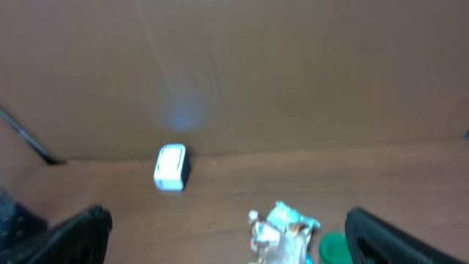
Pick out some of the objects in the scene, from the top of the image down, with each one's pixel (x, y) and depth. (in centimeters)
- white rectangular box: [171, 169], 73.5 cm
- crumpled plastic wrapper: [283, 237], 50.4 cm
- green round lid: [333, 246], 44.7 cm

